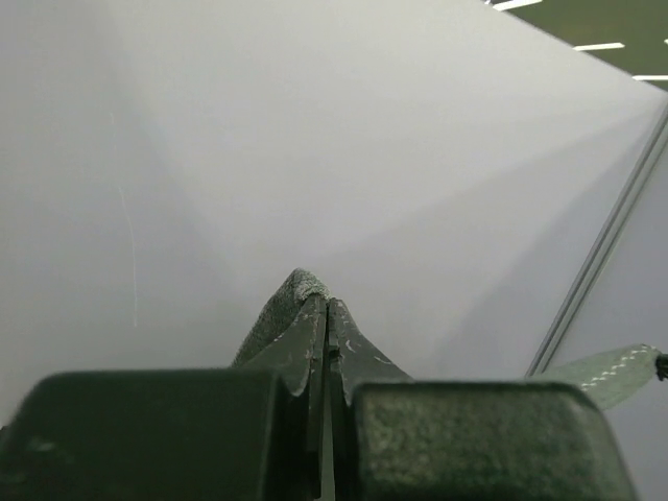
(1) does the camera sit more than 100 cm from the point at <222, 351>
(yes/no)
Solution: No.
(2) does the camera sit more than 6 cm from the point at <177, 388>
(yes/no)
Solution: No.
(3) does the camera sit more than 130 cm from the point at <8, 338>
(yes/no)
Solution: No.
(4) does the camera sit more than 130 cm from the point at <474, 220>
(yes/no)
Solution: No.
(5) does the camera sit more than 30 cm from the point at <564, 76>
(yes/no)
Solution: Yes.
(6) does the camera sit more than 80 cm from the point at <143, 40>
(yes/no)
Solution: No.
